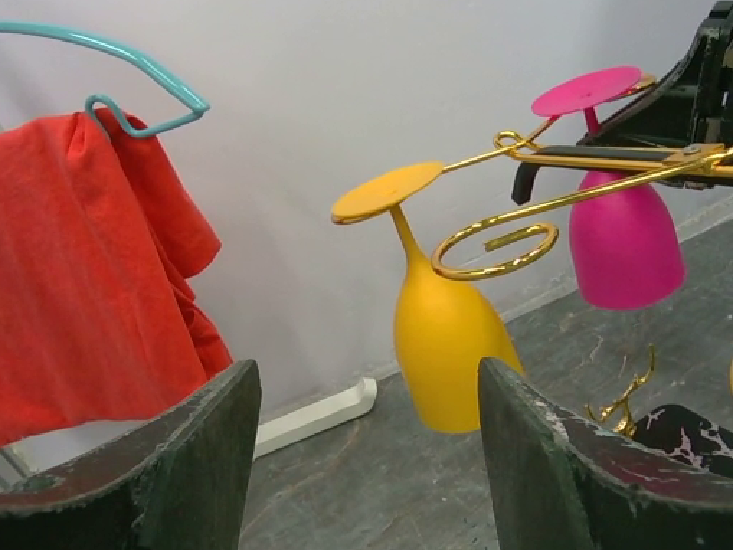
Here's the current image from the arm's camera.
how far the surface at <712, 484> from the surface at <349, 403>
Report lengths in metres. Around 0.575 m.
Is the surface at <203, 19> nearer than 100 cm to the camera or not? yes
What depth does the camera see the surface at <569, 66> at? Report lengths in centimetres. Looks like 60.9 cm.
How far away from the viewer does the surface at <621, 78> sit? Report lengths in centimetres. 38.8 cm from the camera.
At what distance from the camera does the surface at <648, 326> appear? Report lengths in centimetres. Approximately 58.2 cm.
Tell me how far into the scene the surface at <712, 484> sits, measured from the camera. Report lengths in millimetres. The camera is 67 mm from the surface at <712, 484>.
